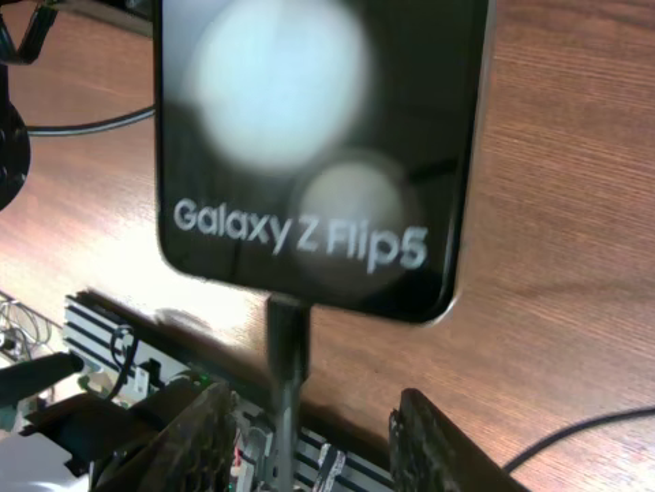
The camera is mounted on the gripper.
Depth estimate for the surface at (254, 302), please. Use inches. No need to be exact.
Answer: About 15 in from the camera.
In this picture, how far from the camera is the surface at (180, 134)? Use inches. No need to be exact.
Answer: I'd estimate 4 in.
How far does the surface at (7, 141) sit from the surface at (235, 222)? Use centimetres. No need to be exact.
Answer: My estimate is 13 cm.
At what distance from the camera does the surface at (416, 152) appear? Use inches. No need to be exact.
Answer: Roughly 3 in.
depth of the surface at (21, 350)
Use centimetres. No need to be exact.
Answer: 233 cm, roughly.
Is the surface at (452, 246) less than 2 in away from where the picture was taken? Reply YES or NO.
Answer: NO
